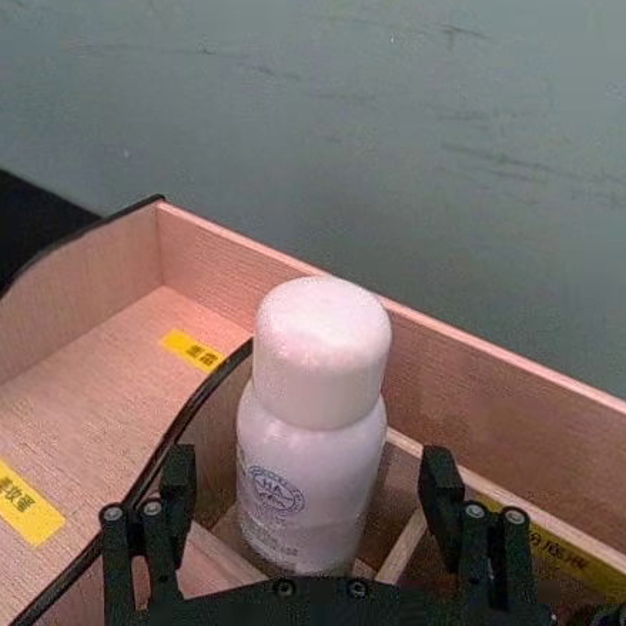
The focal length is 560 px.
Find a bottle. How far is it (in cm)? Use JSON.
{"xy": [310, 422], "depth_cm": 14.4}
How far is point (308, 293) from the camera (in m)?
0.147
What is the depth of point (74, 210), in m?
0.569
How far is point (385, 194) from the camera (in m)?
0.358
